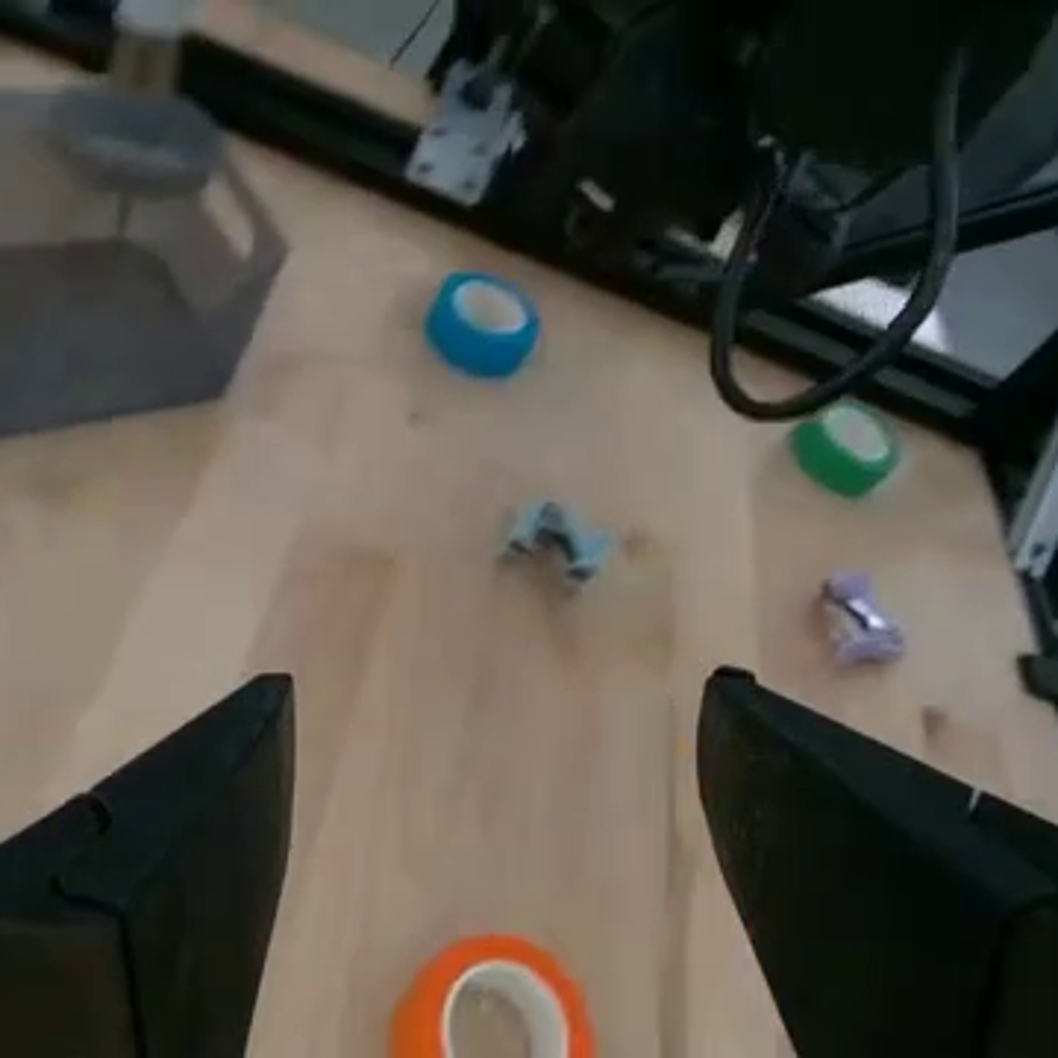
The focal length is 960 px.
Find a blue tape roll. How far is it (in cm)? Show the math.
Position in the image: (483, 318)
Opposite edges: (433, 300), (531, 349)
Span in pixels = sqrt((531 - 433)**2 + (349 - 300)**2) = 110 px
True span ~ 6.0 cm
Depth = focal length * true span / span in pixels = 960 * 6.0 / 110 = 52.4 cm
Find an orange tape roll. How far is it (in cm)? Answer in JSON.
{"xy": [501, 965], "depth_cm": 30.8}
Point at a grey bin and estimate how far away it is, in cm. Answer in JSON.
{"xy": [24, 239], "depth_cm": 47.3}
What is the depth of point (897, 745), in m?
0.46
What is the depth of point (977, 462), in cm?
64.4
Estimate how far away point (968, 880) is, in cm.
6.2
